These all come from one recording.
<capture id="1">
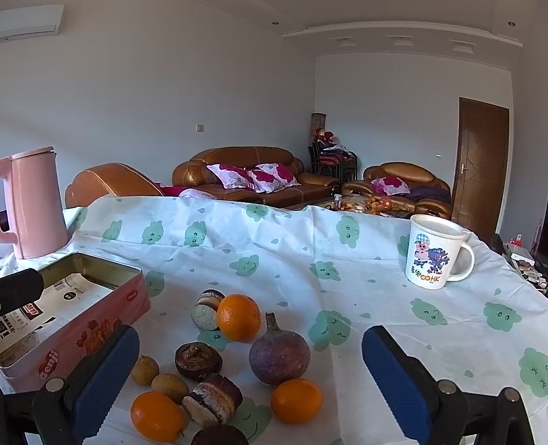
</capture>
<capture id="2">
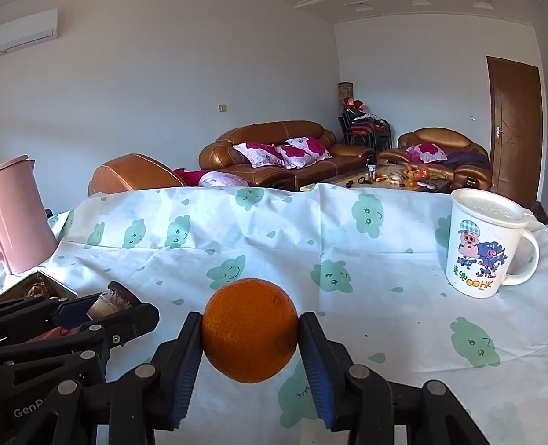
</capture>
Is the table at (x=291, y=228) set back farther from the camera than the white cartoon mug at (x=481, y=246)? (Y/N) Y
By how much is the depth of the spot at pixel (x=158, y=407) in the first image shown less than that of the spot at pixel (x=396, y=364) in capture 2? 3.7 centimeters
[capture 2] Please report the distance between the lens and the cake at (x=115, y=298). about 13.9 centimeters
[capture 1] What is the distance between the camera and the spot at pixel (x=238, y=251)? about 46.3 centimeters
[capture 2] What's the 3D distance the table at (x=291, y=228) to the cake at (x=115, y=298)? about 25.9 centimeters
